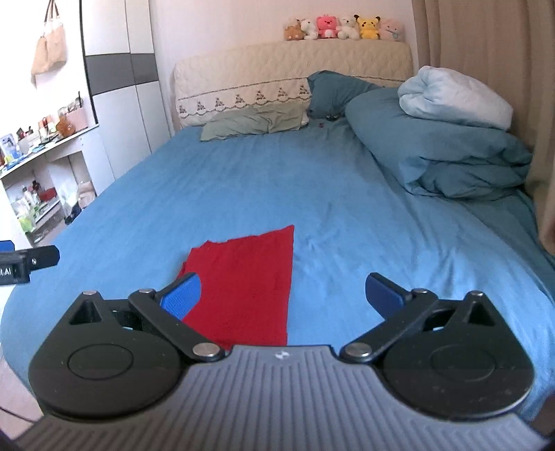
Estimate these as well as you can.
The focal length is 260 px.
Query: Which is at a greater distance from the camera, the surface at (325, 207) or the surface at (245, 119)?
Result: surface at (245, 119)
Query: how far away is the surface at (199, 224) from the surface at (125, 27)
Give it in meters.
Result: 1.7
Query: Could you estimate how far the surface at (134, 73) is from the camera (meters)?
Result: 1.4
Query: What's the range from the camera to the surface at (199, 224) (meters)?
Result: 0.7
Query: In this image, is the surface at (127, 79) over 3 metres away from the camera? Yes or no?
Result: No.
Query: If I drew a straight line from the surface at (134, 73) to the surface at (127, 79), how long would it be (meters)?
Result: 0.1
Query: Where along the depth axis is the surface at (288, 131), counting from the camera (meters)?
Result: 1.5
